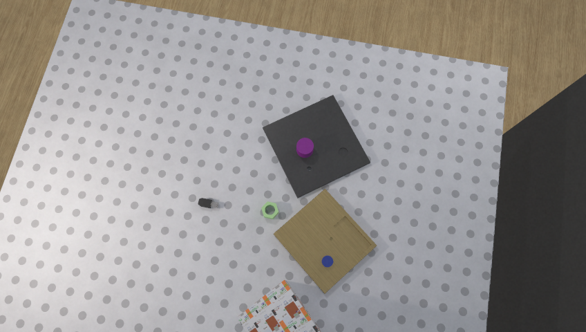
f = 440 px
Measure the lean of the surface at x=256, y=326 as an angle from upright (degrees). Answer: 37
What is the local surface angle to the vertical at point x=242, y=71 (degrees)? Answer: 90
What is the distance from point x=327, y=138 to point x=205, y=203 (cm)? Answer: 29
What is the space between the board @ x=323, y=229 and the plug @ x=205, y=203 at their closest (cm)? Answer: 13
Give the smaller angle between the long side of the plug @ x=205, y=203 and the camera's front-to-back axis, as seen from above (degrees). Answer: 77
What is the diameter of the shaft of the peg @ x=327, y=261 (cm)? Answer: 2
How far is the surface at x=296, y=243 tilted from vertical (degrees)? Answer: 90
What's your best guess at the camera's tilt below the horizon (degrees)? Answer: 75
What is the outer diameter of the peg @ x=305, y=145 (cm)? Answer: 4
